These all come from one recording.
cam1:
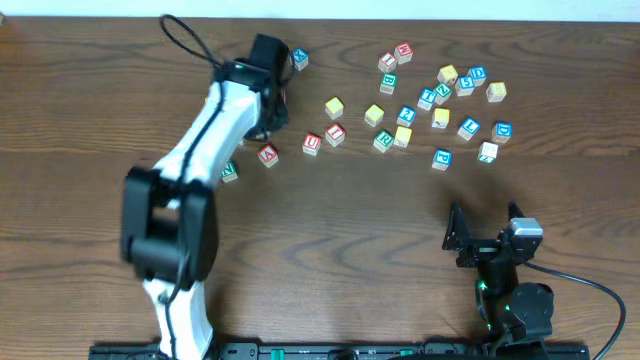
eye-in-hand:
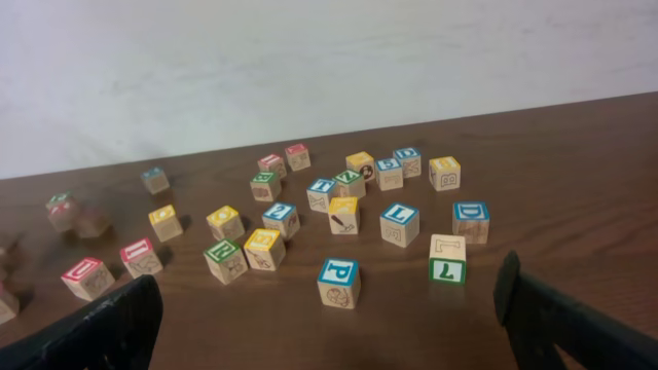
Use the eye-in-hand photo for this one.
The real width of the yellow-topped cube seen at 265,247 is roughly 0.041 metres.
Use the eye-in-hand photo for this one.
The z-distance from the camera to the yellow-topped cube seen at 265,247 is 0.332 metres.
